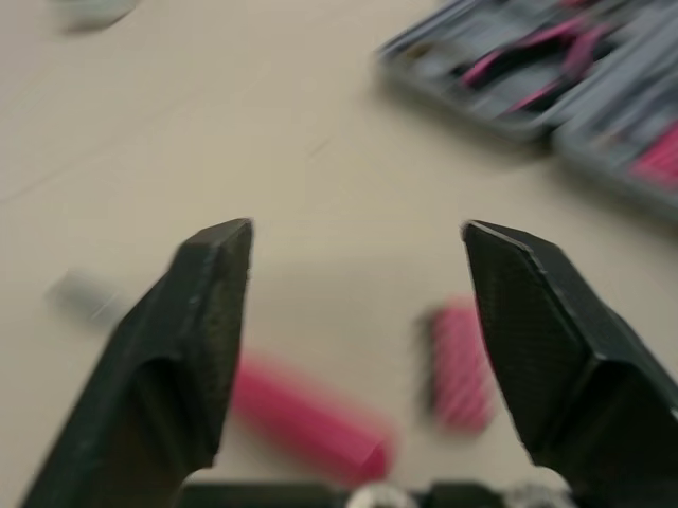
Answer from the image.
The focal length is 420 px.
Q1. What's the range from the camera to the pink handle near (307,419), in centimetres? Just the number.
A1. 14.0

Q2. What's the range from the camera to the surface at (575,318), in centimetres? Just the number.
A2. 5.9

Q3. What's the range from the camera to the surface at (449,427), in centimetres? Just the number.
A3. 15.0

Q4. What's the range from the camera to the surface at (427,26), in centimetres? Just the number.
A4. 28.7

